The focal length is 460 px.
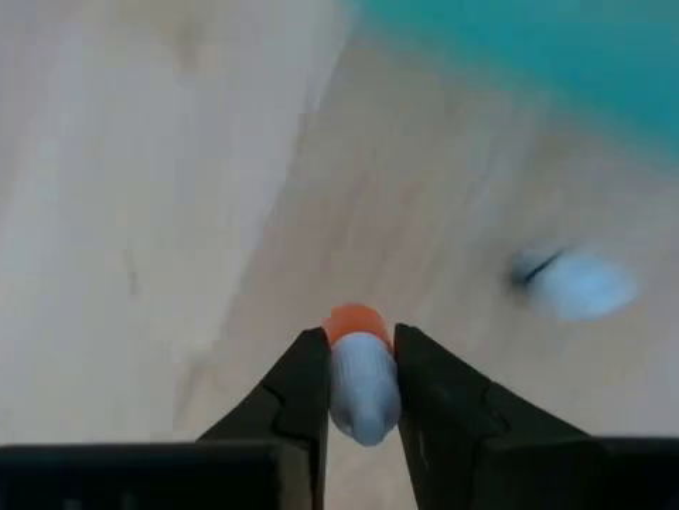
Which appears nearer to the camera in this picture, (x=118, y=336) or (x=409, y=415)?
(x=409, y=415)

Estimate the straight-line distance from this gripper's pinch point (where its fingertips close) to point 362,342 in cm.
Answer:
1.7

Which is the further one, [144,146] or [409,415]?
[144,146]

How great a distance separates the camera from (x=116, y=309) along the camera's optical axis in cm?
18.3

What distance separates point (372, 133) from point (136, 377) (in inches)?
5.46

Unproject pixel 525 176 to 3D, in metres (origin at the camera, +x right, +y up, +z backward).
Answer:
(0.071, 0.030, -0.181)

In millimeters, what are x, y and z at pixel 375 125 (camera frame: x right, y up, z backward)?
(13, 49, -176)

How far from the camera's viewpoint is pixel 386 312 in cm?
18.6

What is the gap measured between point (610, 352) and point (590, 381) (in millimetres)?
15

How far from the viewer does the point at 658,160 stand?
18.4 cm

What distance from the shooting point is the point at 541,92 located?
0.18 meters

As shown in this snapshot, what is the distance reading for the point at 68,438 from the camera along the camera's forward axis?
189 millimetres

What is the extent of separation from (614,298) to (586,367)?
0.03m

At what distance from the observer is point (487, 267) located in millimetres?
186

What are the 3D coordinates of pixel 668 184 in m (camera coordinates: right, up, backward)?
(0.128, 0.027, -0.185)

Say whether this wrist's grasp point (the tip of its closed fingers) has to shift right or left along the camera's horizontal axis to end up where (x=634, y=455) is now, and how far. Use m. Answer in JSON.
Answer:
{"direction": "right", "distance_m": 0.019}

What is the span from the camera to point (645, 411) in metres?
0.20

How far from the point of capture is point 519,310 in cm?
18.9

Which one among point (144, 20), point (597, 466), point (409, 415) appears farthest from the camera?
point (144, 20)

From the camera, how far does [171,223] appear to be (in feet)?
0.59

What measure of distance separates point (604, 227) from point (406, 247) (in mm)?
78

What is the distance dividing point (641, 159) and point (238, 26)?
0.16 metres

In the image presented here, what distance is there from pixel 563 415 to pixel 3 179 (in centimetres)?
24.9

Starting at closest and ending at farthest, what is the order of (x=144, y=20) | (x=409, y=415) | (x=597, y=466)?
(x=597, y=466) < (x=409, y=415) < (x=144, y=20)

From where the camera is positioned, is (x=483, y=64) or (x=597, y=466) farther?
(x=483, y=64)

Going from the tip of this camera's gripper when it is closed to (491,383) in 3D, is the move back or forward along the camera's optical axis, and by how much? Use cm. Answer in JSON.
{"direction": "back", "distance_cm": 3.3}

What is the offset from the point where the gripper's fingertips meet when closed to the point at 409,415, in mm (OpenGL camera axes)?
(9, -10, 24)
